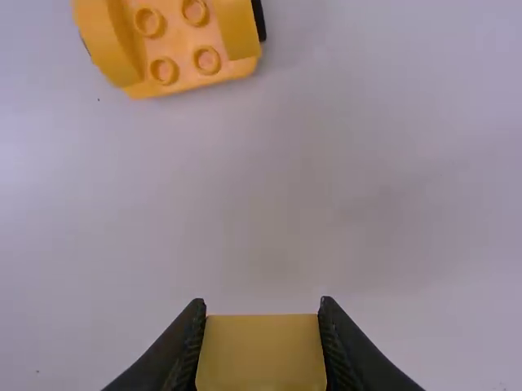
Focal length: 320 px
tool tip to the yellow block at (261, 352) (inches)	0.5
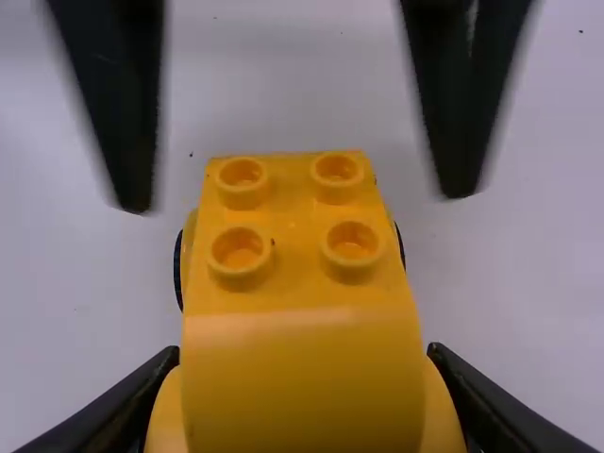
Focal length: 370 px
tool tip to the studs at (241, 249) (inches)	1.9
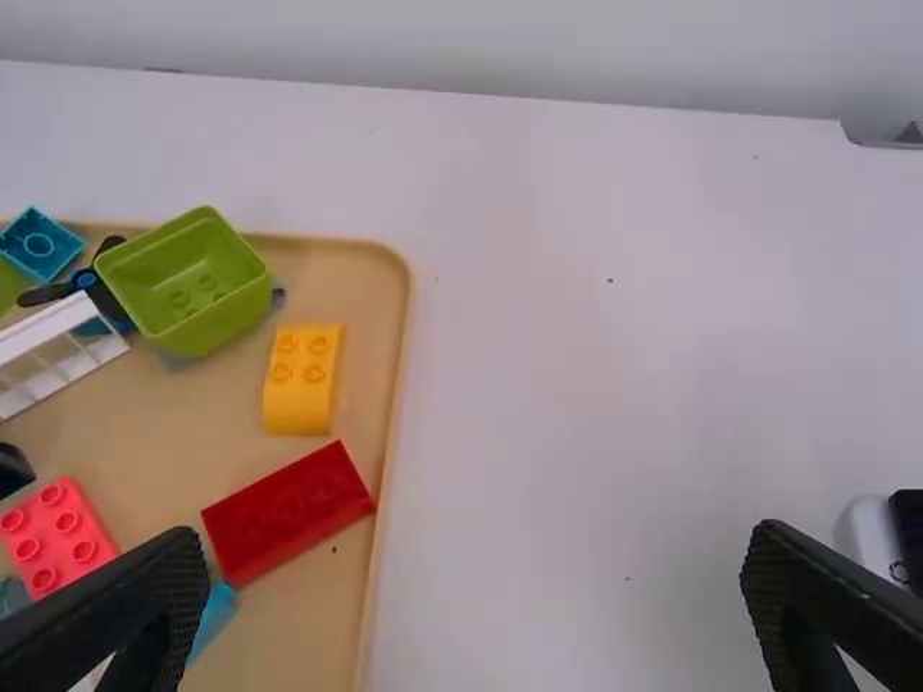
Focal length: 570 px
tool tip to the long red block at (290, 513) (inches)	6.5
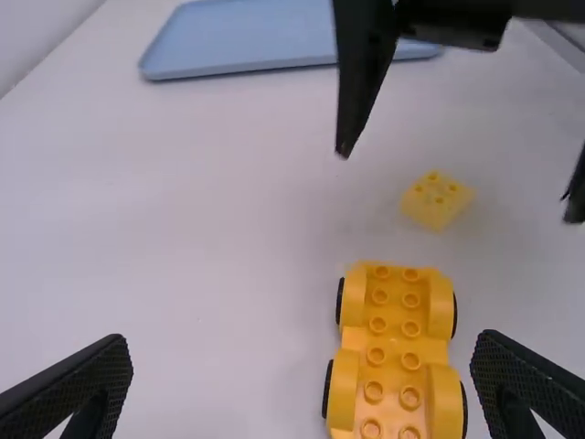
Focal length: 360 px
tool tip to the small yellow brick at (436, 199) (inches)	7.0
